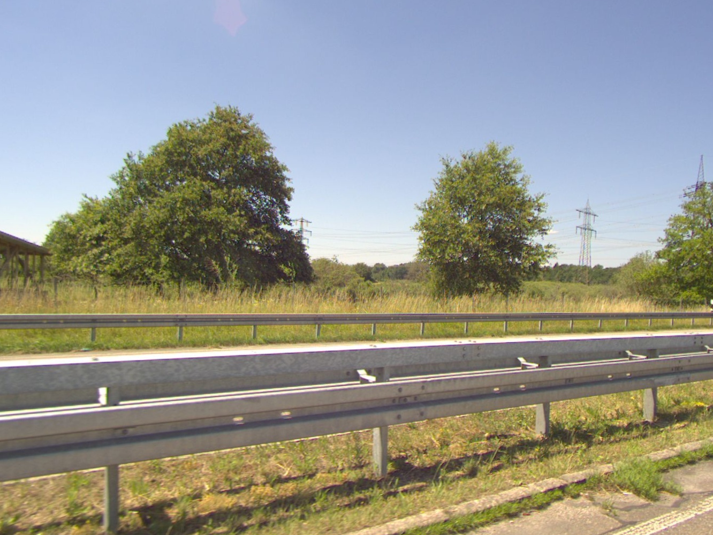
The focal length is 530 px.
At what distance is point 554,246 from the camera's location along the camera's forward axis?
28638 millimetres

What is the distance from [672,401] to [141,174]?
33906 millimetres

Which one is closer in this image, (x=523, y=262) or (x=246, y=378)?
(x=246, y=378)

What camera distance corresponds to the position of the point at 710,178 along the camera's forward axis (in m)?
51.6

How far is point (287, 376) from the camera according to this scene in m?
4.10

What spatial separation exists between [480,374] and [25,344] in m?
10.4

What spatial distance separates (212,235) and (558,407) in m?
27.2

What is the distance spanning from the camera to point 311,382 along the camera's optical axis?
166 inches

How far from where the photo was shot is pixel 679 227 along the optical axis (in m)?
52.6

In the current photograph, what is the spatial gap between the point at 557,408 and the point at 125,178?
33889 mm

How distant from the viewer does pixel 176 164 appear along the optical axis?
111 feet

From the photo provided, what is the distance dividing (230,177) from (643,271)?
42.5 m

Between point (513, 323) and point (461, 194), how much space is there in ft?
38.2

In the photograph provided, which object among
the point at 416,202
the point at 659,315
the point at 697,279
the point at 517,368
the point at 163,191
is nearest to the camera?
the point at 517,368

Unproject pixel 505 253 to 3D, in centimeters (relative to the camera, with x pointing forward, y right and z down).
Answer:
(3072, 858, -75)

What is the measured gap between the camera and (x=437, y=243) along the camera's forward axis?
30.6 metres

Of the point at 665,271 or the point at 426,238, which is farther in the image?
the point at 665,271

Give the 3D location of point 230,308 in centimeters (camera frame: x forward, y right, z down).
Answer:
(1620, -392, 124)

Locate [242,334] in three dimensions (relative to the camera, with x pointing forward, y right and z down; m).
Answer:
(13.67, -2.99, 1.70)

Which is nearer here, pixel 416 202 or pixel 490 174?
pixel 490 174

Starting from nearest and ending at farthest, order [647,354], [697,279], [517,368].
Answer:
[517,368], [647,354], [697,279]

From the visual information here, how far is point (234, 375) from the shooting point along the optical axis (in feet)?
11.6

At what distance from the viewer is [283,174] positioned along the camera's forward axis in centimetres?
3772
